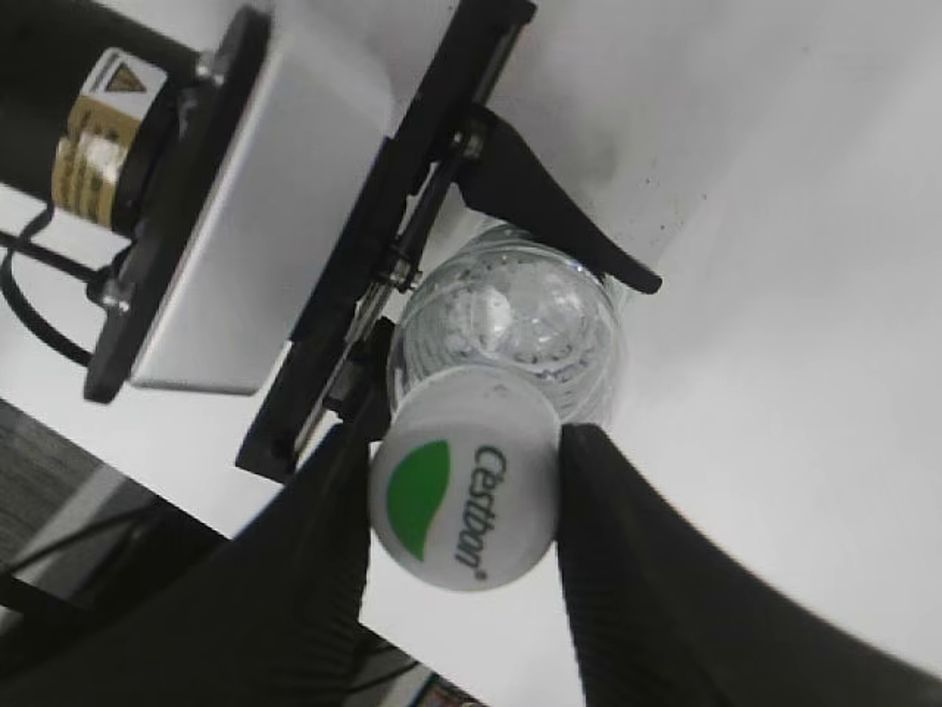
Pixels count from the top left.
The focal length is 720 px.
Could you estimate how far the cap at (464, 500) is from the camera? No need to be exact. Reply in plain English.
The camera depth at the cap at (464, 500) is 110 millimeters.
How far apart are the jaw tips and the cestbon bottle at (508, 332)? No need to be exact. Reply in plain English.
The cestbon bottle at (508, 332) is located 60 millimeters from the end effector's fingertips.
